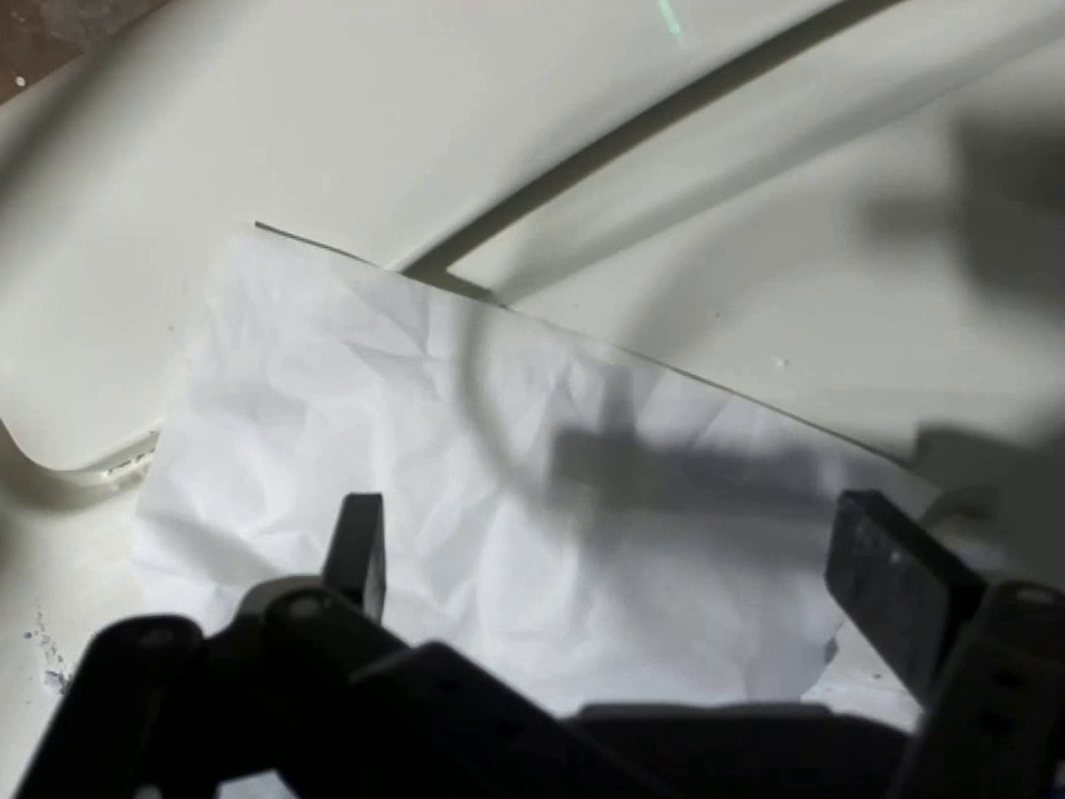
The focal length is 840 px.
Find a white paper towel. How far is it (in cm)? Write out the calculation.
Location: (610, 498)
Edges: (174, 409), (834, 631)
Apparent size = √((834 - 174)² + (631 - 409)²) = 696 px
Physical size ≈ 20.5 cm
Distance from the camera = focal length × physical size / apparent size = 840 × 20.5 / 696 = 24.7 cm
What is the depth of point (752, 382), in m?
0.22
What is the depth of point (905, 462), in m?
0.23
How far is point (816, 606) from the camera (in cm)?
24.2
